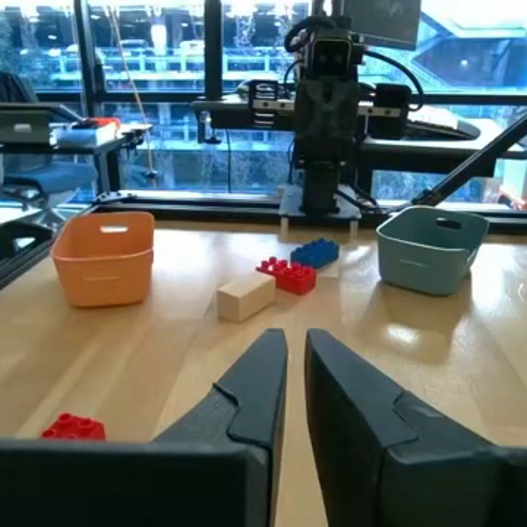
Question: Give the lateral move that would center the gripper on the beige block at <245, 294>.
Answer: Just about 1.8 centimeters to the left.

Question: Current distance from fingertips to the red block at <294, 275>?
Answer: approx 43.3 centimeters

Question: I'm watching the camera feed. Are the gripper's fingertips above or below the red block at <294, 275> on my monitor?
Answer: In the image, the gripper's fingertips are below the red block at <294, 275>.

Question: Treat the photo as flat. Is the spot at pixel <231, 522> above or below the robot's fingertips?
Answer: In the photo, the spot at pixel <231, 522> is below the robot's fingertips.

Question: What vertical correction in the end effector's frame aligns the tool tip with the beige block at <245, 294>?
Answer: The gripper should go 13.2 centimeters down.

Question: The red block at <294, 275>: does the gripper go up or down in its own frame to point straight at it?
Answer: It's down.

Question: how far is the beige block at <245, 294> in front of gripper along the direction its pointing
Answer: 34.1 centimeters.

